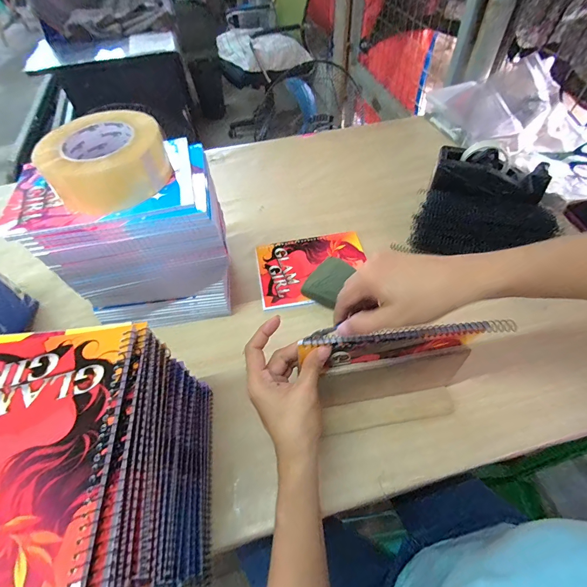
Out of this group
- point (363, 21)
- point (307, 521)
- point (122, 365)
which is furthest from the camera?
point (363, 21)

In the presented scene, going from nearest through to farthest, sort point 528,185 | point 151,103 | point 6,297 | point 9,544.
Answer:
point 9,544, point 6,297, point 528,185, point 151,103

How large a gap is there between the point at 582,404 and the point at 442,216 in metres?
0.361

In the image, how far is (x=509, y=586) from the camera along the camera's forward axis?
20.8 cm

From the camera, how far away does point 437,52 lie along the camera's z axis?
113.9 centimetres

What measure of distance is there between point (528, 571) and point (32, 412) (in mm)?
351

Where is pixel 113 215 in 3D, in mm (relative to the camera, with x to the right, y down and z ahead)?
(-196, -85, 355)

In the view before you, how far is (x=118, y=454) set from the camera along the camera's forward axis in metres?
0.221

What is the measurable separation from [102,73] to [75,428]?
7.628 feet

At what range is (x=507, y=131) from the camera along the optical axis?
0.840 meters

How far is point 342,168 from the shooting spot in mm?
807

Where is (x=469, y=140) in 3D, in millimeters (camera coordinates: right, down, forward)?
(437, -380, 812)

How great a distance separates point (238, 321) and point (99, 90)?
2117mm

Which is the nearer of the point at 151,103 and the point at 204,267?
the point at 204,267

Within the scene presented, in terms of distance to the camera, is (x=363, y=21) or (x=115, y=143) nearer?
(x=115, y=143)

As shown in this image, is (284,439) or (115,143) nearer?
(284,439)

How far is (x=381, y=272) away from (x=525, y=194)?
21.41 inches

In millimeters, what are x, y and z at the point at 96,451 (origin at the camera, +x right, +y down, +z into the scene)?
(-129, 104, 215)

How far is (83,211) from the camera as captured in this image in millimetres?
363

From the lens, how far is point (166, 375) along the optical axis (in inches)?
13.51

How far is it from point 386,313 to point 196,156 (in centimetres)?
32.8

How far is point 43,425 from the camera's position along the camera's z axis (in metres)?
0.228

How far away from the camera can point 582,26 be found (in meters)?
0.748
